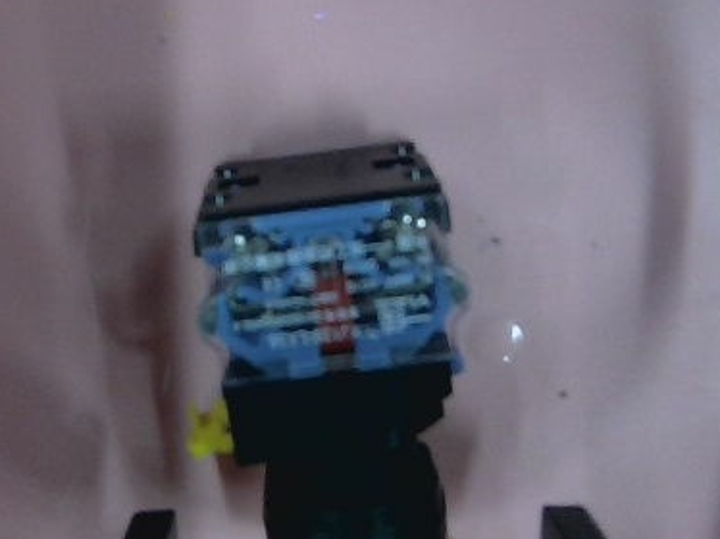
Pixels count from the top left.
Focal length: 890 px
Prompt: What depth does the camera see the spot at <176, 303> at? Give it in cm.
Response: The spot at <176, 303> sits about 14.9 centimeters away.

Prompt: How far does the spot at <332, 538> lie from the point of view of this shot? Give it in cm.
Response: I'd say 13.4 centimeters.

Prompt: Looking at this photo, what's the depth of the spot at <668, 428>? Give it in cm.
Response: About 16.8 centimeters.

